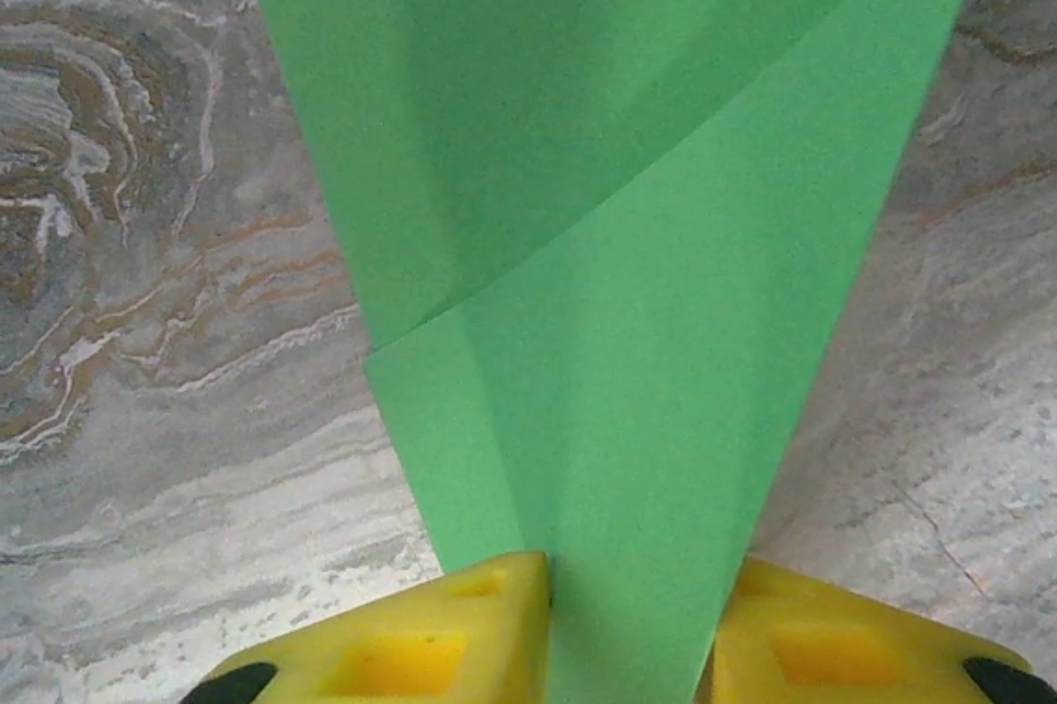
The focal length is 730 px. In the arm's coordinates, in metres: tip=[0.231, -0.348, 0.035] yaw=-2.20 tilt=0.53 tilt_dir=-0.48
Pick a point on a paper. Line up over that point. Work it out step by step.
Paper: pixel (608, 106)
Spot straight below the gripper: (613, 591)
Offset right in the picture ≈ -0.002 m
Offset up in the picture ≈ 0.067 m
Picture right, in the arm's axes = (cos(yaw), sin(yaw)) = (cos(-2.20), sin(-2.20)) = (-0.589, -0.808)
Picture up, in the arm's axes = (-sin(yaw), cos(yaw)) = (0.808, -0.589)
Move = offset right · picture right + offset up · picture up = -0.002 · (-0.589, -0.808) + 0.067 · (0.808, -0.589) = (0.055, -0.038) m
Goal = tip + move = (0.231, -0.348) + (0.055, -0.038) = (0.286, -0.386) m
Length of the move = √(0.055² + (-0.038)²) = 0.067 m
Lined up before the move (within 0.02 m)? 0.067 ≥ 0.02, so no
